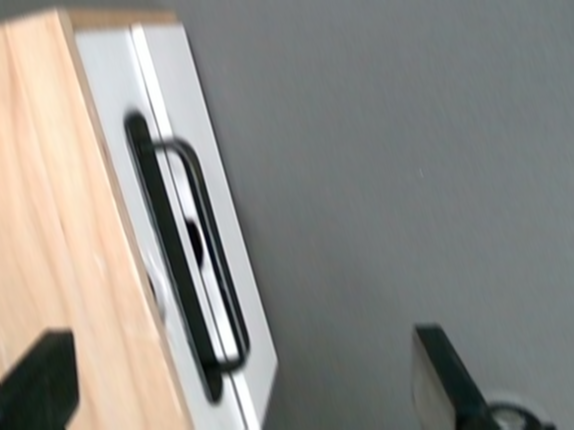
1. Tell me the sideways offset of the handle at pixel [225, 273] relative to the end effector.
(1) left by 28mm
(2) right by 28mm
1
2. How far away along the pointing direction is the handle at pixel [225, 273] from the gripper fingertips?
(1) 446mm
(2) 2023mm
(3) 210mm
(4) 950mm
3
